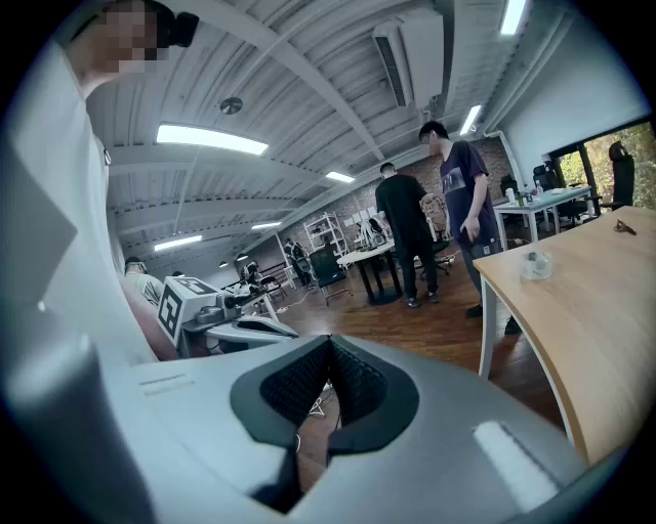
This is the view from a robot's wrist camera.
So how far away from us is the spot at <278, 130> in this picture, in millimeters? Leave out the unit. 1969
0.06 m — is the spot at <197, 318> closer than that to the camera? no
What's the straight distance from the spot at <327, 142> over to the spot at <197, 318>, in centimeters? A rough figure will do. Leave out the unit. 349
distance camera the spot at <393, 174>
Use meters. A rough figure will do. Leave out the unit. 1.50
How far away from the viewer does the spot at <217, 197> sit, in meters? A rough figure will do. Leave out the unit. 3.01
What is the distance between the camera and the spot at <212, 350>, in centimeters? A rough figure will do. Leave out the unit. 14
